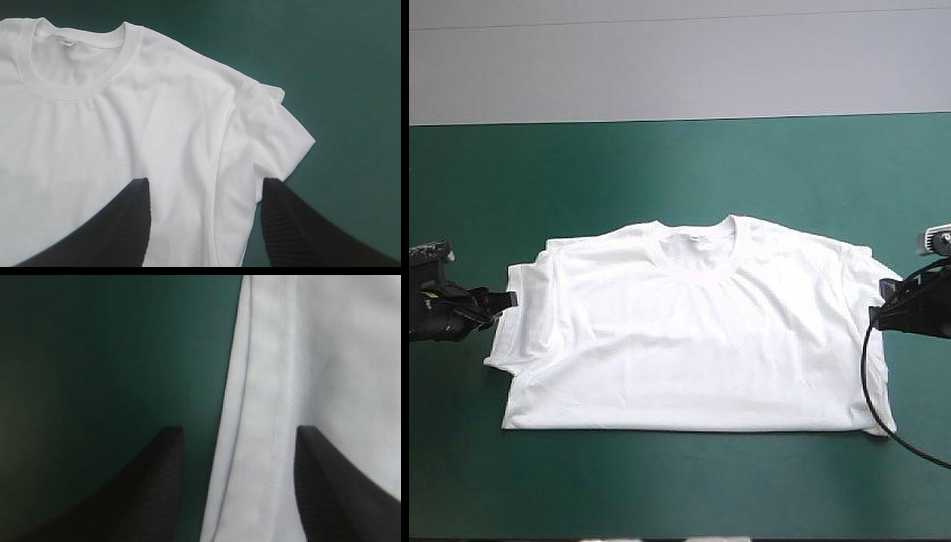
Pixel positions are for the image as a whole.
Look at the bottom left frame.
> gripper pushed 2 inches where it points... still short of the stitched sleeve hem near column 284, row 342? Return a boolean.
true
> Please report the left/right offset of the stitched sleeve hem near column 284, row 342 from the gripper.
right 21 millimetres
